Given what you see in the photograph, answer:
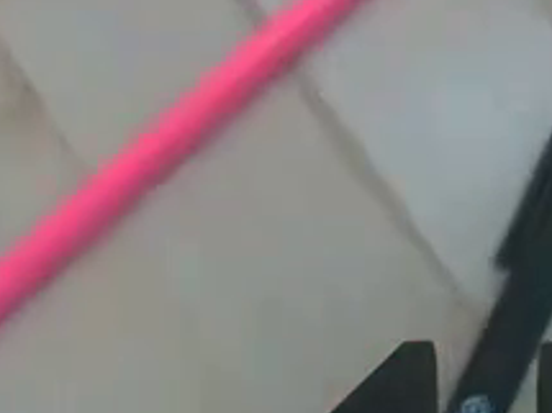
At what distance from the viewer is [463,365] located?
142 mm

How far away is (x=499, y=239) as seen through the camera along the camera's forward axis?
0.145m

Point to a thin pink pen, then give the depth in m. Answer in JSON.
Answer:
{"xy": [242, 73], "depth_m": 0.154}

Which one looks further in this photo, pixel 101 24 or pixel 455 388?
pixel 101 24

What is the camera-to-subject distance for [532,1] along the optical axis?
153 mm

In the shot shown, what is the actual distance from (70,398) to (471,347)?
0.230 ft

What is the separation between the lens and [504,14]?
0.502ft

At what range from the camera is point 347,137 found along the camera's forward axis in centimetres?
15.3

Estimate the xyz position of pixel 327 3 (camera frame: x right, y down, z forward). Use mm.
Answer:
(10, -37, 154)

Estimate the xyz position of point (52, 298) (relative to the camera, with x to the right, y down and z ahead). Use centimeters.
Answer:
(-3.9, 1.6, 15.5)

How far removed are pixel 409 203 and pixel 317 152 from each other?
19 mm

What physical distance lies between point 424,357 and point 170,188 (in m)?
0.071

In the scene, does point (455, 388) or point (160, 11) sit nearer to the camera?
point (455, 388)

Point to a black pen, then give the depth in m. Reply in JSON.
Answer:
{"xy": [530, 288], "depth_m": 0.139}

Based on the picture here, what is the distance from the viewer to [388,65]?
15.4cm

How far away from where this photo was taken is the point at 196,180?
0.155m

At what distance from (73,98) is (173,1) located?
0.085 ft

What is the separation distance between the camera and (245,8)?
6.32 inches
